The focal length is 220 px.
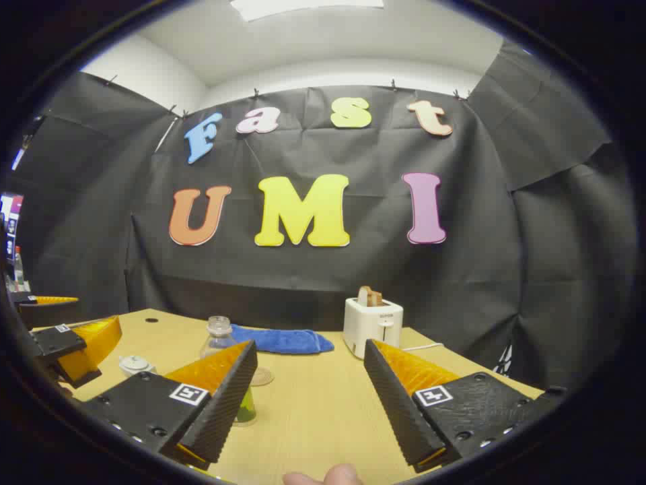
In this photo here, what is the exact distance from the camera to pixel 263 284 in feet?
2.413

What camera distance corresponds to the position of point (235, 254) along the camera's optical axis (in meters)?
0.772

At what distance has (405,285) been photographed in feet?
2.282

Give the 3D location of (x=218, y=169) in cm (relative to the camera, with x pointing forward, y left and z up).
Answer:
(90.0, 50.2, 40.6)

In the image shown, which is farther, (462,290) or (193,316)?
(193,316)

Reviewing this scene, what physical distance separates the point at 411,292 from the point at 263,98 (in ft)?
4.772

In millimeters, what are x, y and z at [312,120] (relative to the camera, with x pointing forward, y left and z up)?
(926, 46, 697)

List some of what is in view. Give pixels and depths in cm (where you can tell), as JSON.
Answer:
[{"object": "teapot", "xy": [134, 366]}, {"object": "bottle", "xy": [219, 335], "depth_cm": 21.4}, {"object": "coaster", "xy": [261, 376], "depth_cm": 38.1}]

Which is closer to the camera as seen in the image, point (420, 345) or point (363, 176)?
point (420, 345)

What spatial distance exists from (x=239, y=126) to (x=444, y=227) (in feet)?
3.816

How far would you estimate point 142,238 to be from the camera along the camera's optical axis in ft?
2.715

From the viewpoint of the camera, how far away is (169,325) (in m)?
0.601

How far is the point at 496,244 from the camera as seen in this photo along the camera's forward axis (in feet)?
2.066

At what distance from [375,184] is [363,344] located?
0.635 m

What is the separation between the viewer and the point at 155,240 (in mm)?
818

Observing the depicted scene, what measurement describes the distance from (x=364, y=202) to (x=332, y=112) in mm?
629

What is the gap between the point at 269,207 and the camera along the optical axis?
2.670 feet

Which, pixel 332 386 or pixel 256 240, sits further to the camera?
pixel 256 240
